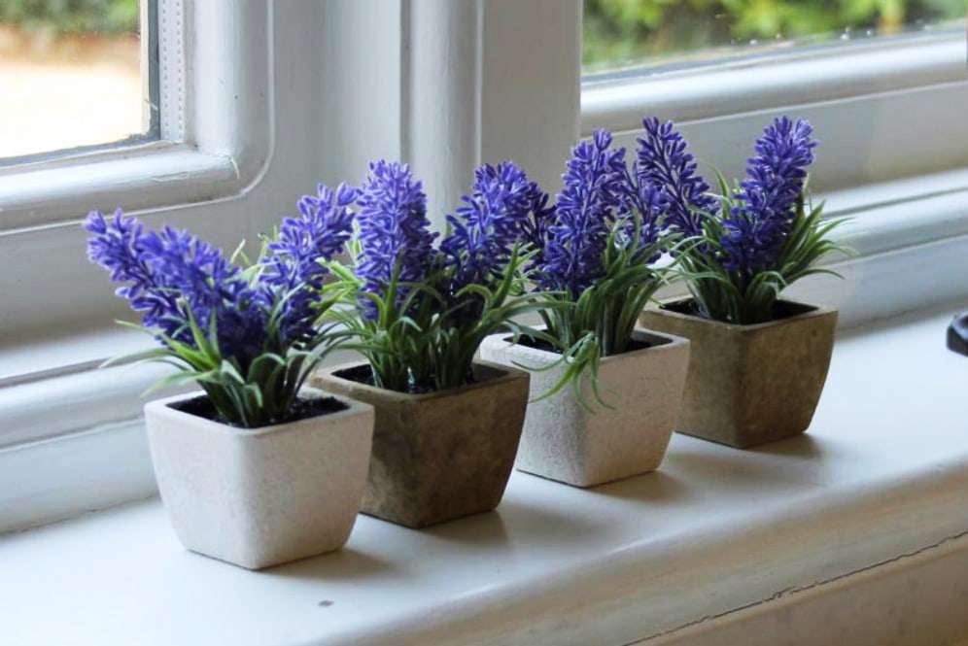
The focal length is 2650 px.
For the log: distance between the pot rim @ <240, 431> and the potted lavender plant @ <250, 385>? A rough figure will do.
2 centimeters
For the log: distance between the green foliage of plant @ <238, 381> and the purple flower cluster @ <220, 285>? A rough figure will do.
4 centimeters
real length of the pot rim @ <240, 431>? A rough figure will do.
9 centimeters
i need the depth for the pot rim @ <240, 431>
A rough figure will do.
104 centimeters
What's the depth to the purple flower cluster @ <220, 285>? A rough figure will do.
103 centimeters
